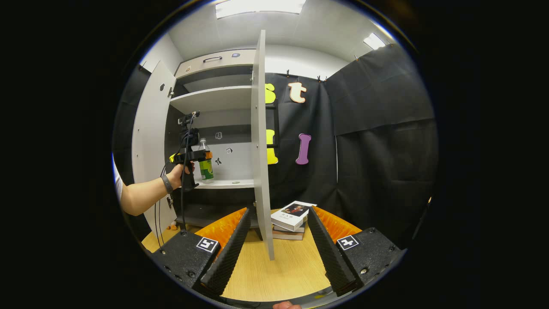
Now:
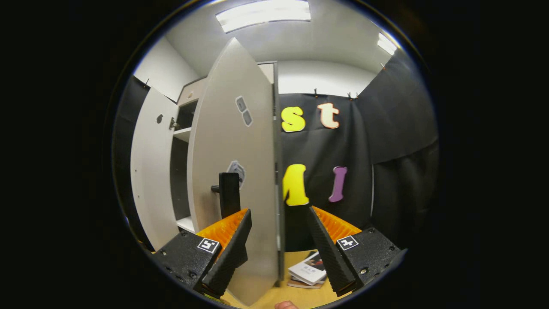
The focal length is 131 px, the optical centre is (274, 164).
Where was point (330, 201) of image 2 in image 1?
[297, 163]
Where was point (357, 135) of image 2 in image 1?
[321, 110]
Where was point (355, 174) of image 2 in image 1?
[319, 142]
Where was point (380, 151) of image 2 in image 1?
[342, 124]
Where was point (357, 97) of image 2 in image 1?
[326, 80]
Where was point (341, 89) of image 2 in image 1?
[312, 72]
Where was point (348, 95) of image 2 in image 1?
[318, 78]
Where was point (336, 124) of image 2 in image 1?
[303, 100]
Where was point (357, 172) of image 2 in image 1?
[321, 140]
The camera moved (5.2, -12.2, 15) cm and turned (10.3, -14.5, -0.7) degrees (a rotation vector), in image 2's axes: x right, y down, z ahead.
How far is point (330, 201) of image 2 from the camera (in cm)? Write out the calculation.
Same point in image 1: (297, 163)
Lens distortion: too large to triangulate
Depth by eye ≈ 81.8 cm
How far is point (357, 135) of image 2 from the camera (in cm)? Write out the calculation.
Same point in image 1: (321, 110)
Lens distortion: too large to triangulate
Depth by eye ≈ 85.7 cm
